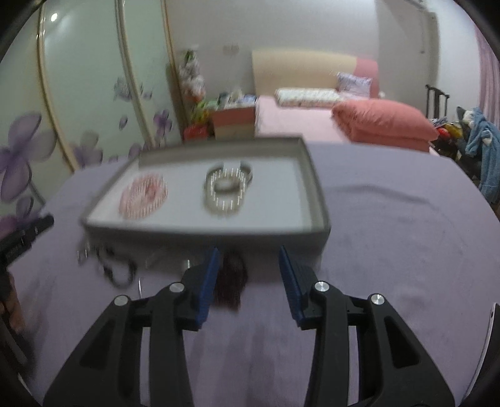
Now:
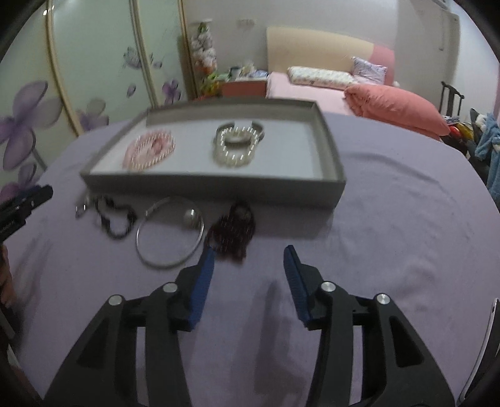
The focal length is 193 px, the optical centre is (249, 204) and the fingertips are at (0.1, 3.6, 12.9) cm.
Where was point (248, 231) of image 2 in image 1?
[241, 280]
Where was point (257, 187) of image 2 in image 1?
[248, 238]
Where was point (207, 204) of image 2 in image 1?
[202, 254]
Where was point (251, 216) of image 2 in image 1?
[243, 266]
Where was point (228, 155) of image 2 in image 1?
[218, 204]
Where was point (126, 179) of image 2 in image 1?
[123, 231]
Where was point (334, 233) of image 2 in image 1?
[322, 275]
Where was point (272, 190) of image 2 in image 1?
[261, 242]
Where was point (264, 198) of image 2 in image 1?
[255, 246]
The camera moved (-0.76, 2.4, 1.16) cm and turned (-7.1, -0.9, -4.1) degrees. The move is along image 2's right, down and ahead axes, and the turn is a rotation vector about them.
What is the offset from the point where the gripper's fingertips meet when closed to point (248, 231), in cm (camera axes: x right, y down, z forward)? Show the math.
In image 1: (241, 280)
Lens distortion: too large to triangulate
Depth ~ 15.4 cm
Right of the camera = (x - centre x) * depth / focal length = (248 - 249) * 15.4 / 193 = -0.1 cm
Down from the camera = (y - centre y) * depth / focal length = (231 - 204) * 15.4 / 193 = 2.2 cm
From the fingertips = (right, down, depth) - fingertips = (-0.1, 2.2, 15.4) - (0.1, 3.6, 12.9) = (-0.2, -1.4, 2.5) cm
Between the fingers? no
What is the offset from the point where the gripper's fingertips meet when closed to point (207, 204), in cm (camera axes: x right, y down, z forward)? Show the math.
In image 1: (202, 254)
Lens distortion: too large to triangulate
Depth ~ 18.0 cm
Right of the camera = (x - centre x) * depth / focal length = (207 - 249) * 18.0 / 193 = -3.9 cm
Down from the camera = (y - centre y) * depth / focal length = (204 - 204) * 18.0 / 193 = 0.0 cm
From the fingertips = (right, down, depth) - fingertips = (-3.9, 0.0, 18.0) - (0.1, 3.6, 12.9) = (-4.0, -3.6, 5.1) cm
Between the fingers? no
